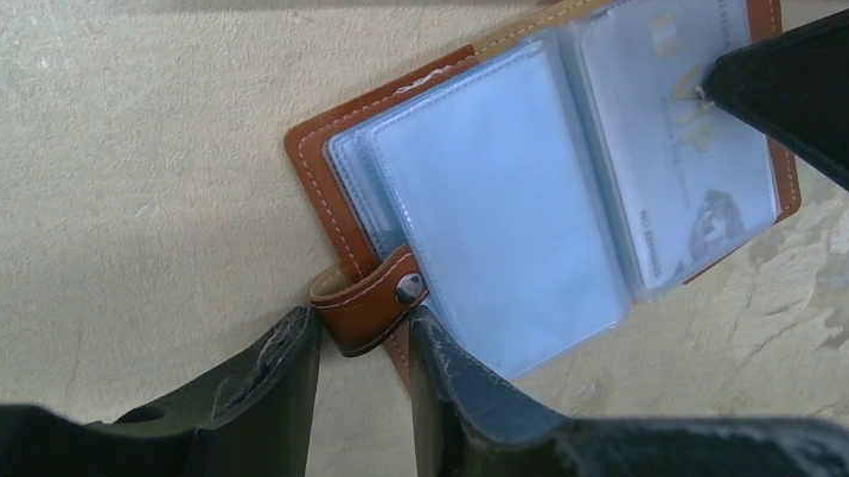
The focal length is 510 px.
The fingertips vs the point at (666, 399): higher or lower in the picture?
higher
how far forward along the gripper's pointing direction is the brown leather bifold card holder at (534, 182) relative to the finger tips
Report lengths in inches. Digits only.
1.1
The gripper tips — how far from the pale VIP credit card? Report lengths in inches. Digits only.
4.4
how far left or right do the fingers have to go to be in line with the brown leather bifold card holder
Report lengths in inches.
1.9 to the right
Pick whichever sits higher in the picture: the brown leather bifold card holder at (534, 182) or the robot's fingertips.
the brown leather bifold card holder at (534, 182)
